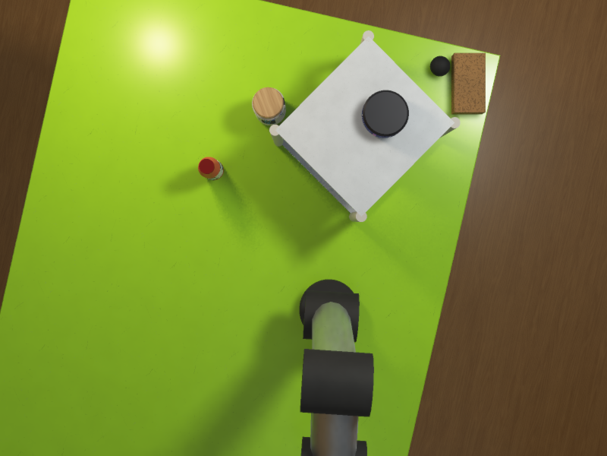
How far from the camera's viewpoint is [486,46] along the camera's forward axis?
2541 mm

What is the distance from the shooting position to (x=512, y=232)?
254.7cm

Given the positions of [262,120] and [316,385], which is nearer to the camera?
[316,385]

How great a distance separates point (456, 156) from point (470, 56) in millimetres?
210

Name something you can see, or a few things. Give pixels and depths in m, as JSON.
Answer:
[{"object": "bottle", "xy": [210, 168], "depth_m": 1.659}, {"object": "can", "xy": [385, 113], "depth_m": 1.524}]

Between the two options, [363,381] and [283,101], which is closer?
[363,381]

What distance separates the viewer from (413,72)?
179.0cm

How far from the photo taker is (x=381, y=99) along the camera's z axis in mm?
1524

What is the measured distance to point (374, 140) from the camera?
5.116 ft

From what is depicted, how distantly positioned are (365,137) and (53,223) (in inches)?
28.02

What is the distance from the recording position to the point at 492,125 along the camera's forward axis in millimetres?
2543

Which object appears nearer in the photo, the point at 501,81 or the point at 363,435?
the point at 363,435

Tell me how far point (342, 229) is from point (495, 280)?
3.020 feet

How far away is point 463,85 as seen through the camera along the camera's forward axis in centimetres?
175.5

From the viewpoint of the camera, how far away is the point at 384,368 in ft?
5.894

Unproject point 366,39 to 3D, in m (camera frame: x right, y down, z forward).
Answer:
(0.117, -0.352, 1.557)

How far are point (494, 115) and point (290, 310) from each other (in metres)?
1.094

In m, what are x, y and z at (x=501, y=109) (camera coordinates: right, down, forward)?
(0.605, -0.362, 2.543)
